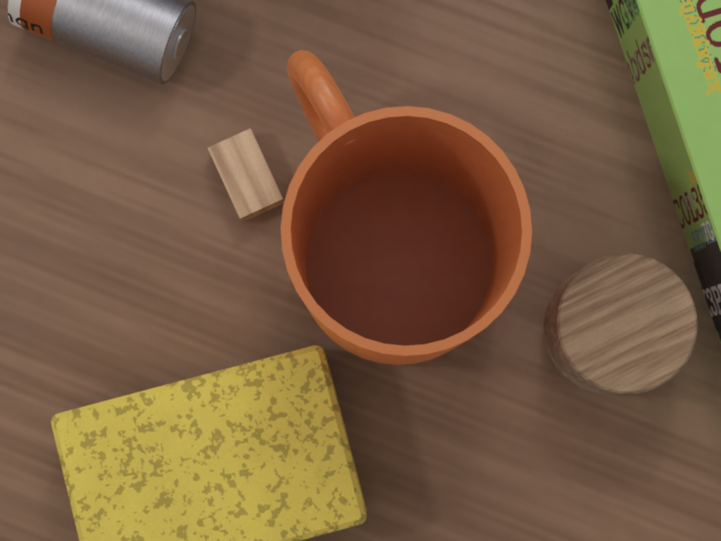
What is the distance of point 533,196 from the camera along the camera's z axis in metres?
0.516

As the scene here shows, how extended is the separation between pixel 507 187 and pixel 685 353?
100 mm

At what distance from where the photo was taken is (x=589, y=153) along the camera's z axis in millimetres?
517

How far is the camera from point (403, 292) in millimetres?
509

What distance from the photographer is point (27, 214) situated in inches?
20.32

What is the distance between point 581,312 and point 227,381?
126 mm

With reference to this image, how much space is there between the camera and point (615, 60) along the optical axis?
521 mm

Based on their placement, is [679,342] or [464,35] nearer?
[679,342]

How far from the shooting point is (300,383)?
1.564ft

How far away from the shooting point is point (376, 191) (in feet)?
1.681

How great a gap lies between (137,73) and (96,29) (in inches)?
0.88

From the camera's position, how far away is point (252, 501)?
18.62 inches

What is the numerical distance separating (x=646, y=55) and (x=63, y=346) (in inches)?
9.43

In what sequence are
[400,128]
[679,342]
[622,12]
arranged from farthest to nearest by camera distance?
[622,12]
[679,342]
[400,128]

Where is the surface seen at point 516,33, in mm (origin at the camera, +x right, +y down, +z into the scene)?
(60, -91, 522)

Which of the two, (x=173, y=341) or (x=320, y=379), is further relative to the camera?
(x=173, y=341)

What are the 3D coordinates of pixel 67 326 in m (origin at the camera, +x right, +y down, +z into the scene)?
(-0.110, 0.021, 0.512)
